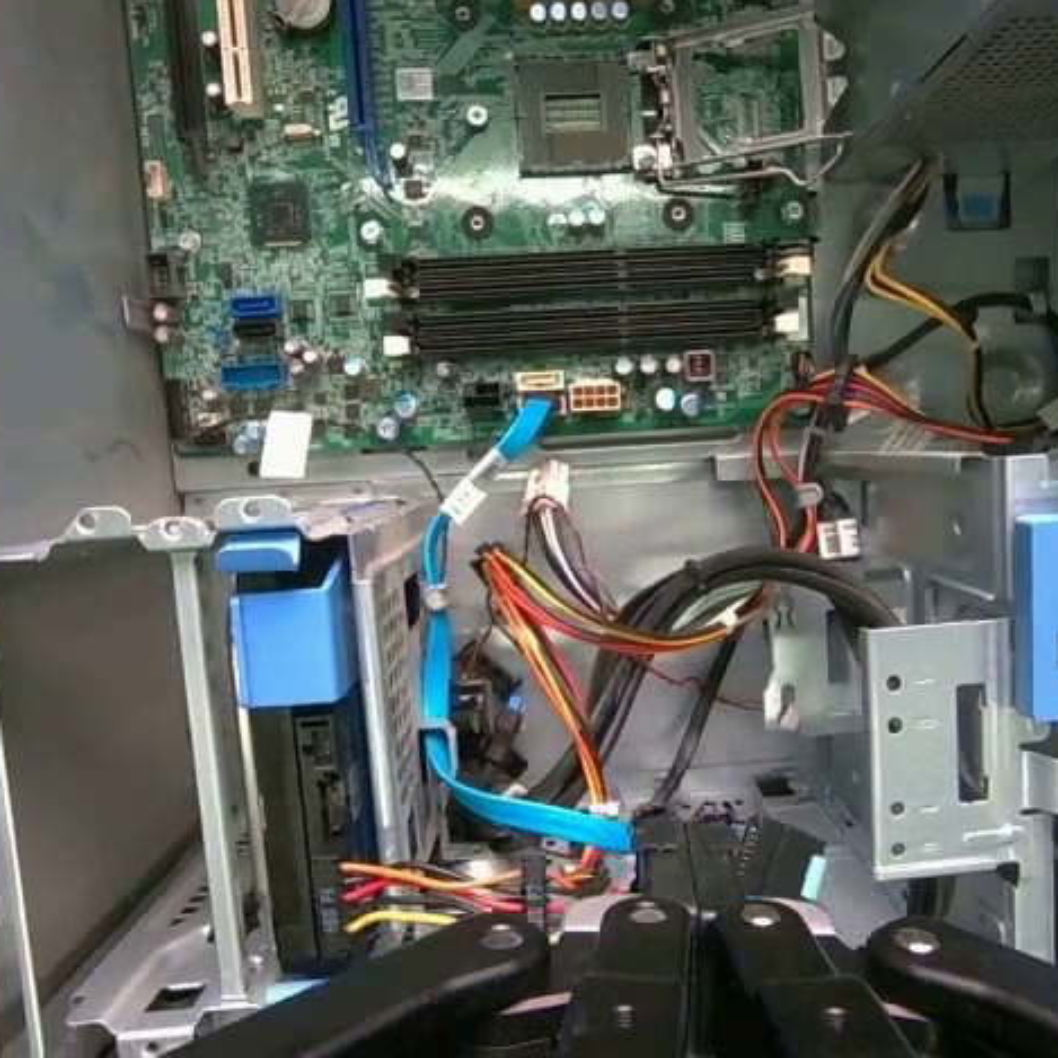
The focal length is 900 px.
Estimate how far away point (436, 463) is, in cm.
35.2
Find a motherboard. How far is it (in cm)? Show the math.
Location: (450, 199)
Endpoints: (150, 215), (810, 215)
Span in the image = 810 − 150 = 660 px
Actual span ≈ 25.0 cm
Depth = focal length × actual span ÷ span in the image = 900 × 25.0 ÷ 660 = 34.1 cm
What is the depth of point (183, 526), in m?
0.200
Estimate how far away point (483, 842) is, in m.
0.324
